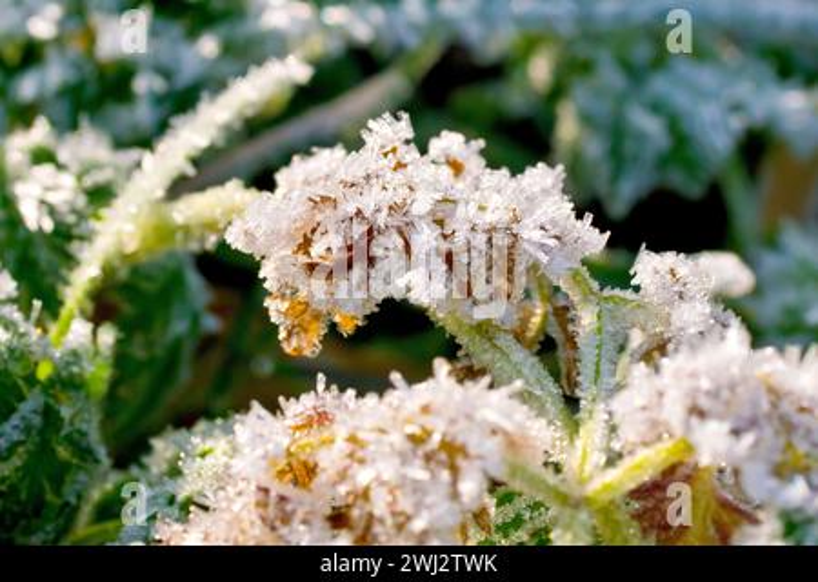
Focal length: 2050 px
Please tell me the depth of the plant stem seen at (320, 120) as seen from the camera. Report lengths in cm.
Answer:
22 cm
